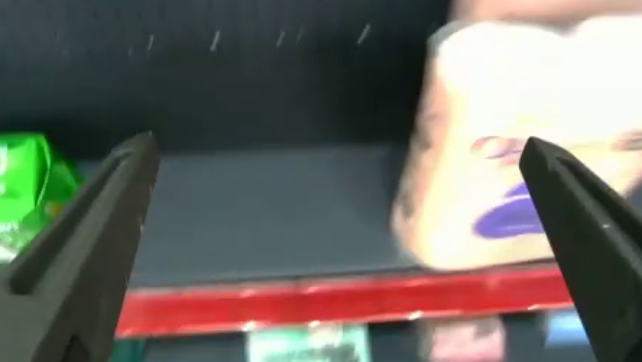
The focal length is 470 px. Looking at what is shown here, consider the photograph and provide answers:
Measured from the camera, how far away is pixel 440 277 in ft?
1.25

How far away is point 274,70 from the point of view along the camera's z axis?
1.664 feet

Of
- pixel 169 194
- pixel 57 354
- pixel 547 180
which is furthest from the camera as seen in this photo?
pixel 169 194

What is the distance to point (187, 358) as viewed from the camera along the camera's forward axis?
69.1 cm

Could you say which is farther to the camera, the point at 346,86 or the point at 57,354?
the point at 346,86

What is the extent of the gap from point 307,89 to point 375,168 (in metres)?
0.12

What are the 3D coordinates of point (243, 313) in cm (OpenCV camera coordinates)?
(-6.0, 10.3, 37.2)

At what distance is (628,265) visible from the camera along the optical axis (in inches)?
3.53

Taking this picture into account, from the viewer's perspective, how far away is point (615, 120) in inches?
9.87

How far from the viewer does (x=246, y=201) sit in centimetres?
41.4

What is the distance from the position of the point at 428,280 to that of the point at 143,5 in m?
0.38

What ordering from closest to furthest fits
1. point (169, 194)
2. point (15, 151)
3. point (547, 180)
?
point (547, 180), point (15, 151), point (169, 194)

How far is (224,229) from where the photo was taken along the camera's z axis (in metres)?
0.40

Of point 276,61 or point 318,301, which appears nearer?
point 318,301

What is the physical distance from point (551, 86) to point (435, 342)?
1.767 ft

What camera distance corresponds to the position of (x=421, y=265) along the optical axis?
1.254 feet

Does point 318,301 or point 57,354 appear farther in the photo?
point 318,301

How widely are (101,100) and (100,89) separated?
1.7 centimetres

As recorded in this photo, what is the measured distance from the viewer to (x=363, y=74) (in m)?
0.51

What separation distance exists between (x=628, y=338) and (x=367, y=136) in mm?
381

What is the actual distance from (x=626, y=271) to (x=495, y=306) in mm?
331

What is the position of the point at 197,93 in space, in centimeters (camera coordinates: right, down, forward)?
(-12.8, -9.1, 48.7)

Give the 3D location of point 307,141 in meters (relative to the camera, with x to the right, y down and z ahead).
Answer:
(-0.013, -0.038, 0.457)
